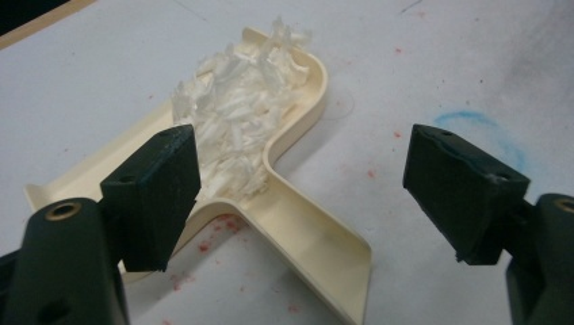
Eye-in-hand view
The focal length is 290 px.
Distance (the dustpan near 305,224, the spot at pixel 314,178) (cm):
2.6
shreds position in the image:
237,115
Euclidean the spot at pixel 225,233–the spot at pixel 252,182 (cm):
3.0
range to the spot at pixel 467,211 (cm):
8.0
